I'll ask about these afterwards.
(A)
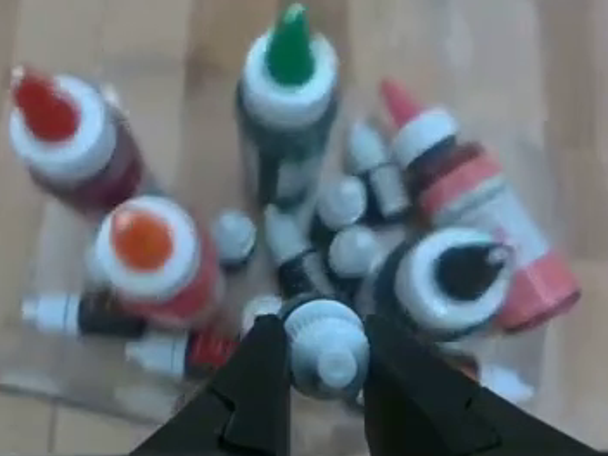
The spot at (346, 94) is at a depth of 27.7 cm.
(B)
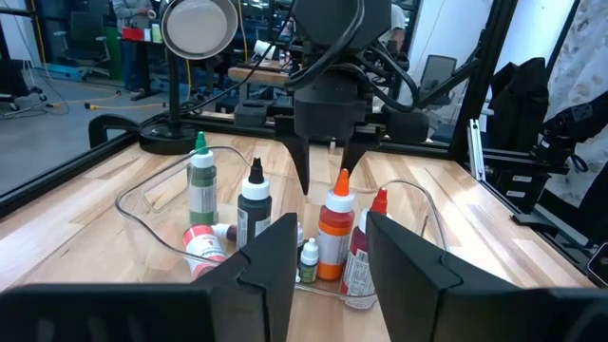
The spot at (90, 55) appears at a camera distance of 408.6 cm.
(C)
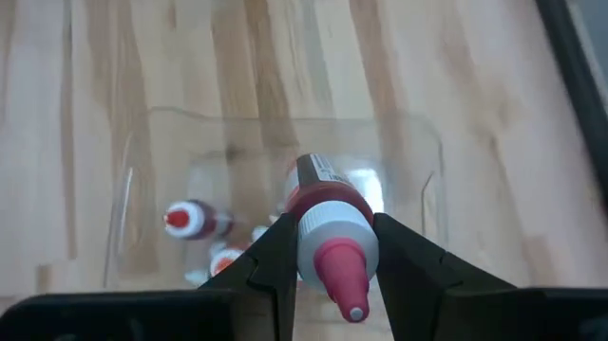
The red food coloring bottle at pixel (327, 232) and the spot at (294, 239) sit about 1.0 cm from each other.
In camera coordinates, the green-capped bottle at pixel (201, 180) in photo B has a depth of 36.6 cm.
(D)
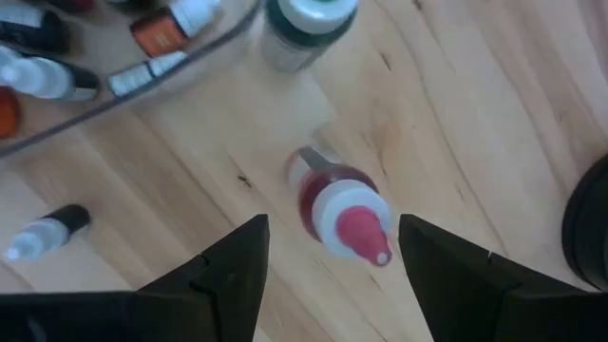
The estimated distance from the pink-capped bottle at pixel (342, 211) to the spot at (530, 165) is 20.1 cm.
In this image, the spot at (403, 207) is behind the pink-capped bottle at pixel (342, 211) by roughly 11.2 cm.
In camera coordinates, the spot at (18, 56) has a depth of 14.0 cm.
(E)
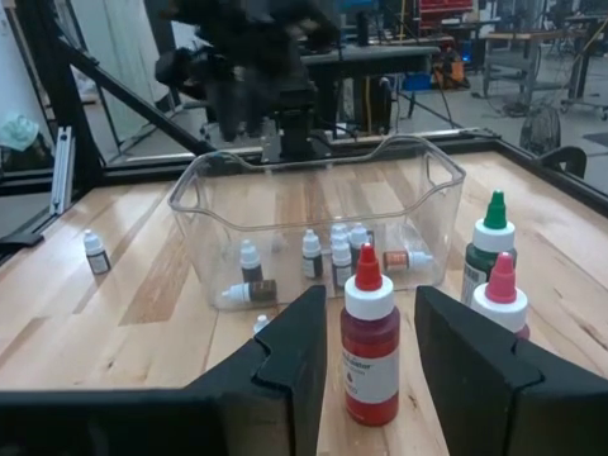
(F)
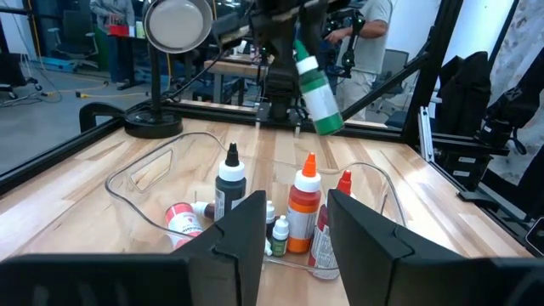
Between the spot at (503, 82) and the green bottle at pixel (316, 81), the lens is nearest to the green bottle at pixel (316, 81).
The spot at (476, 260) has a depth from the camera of 3.8 cm.
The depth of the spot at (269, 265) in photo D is 21.5 cm.
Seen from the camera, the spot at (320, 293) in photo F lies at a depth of 28.2 cm.
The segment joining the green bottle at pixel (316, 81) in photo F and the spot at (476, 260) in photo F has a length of 31.3 cm.
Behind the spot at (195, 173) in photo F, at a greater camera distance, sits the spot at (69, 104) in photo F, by 276.5 cm.
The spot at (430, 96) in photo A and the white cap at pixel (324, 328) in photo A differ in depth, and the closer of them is the white cap at pixel (324, 328) in photo A.
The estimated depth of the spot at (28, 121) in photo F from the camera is 264.2 cm.
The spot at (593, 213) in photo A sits 27.2 cm from the camera.
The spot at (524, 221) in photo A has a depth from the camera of 23.0 cm.
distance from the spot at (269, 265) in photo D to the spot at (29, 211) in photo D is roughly 15.0 cm
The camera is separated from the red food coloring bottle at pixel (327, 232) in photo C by 9.2 cm.
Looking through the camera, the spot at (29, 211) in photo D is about 18.3 cm away.
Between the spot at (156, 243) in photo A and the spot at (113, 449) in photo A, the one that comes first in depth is the spot at (156, 243) in photo A.
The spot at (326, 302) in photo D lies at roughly 22.9 cm from the camera.
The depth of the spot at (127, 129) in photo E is 429.4 cm.
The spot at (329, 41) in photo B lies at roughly 20.8 cm from the camera.
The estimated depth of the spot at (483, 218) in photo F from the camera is 45.6 cm.
